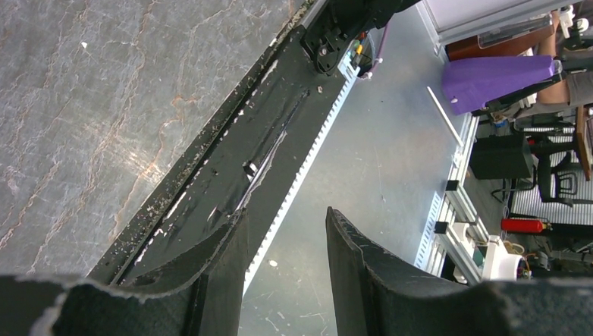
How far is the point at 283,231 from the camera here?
415mm

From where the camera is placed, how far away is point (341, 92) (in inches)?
20.20

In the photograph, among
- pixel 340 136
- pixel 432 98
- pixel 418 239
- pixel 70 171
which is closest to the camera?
pixel 70 171

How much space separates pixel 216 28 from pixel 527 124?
4397 millimetres

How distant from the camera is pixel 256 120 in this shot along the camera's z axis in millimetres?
398

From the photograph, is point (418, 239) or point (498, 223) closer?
point (418, 239)

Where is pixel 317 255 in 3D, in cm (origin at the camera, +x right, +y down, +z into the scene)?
(2.9, 12.1, 45.5)

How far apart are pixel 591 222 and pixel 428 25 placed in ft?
12.128

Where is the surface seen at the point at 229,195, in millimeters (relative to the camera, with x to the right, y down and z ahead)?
(-75, 31, 365)

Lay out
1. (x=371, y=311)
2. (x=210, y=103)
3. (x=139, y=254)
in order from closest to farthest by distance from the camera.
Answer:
1. (x=371, y=311)
2. (x=139, y=254)
3. (x=210, y=103)

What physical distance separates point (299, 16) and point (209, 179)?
267 millimetres

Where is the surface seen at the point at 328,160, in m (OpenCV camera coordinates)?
(0.047, -0.011, 0.484)

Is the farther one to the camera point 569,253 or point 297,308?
point 569,253

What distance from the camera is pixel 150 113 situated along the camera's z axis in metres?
0.313

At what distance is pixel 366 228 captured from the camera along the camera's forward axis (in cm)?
53.8

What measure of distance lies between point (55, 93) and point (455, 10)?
76.8 centimetres

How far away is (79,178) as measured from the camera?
26.9 cm

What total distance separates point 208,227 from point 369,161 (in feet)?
1.008

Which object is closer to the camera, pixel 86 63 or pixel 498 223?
pixel 86 63

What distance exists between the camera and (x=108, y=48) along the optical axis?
29.0 centimetres

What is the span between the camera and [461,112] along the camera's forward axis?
0.796 meters

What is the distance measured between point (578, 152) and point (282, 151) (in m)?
3.276

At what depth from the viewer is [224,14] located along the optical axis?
377 mm
